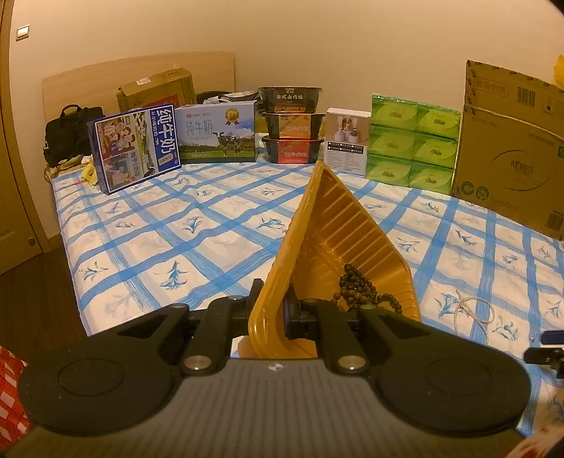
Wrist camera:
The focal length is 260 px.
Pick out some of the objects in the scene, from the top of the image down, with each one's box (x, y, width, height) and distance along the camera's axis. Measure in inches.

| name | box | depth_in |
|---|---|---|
| large brown cardboard box | [117, 68, 79, 44] | 48.7 |
| blue milk carton box | [175, 101, 83, 62] | 32.4 |
| black bag | [44, 104, 60, 63] | 37.3 |
| blue milk carton box | [88, 105, 93, 89] | 26.2 |
| green tissue pack | [368, 125, 48, 34] | 26.1 |
| green tissue pack | [412, 133, 46, 35] | 24.5 |
| green tissue pack | [366, 154, 45, 32] | 27.3 |
| green tissue pack | [408, 161, 45, 33] | 25.6 |
| white cord | [453, 289, 42, 56] | 11.9 |

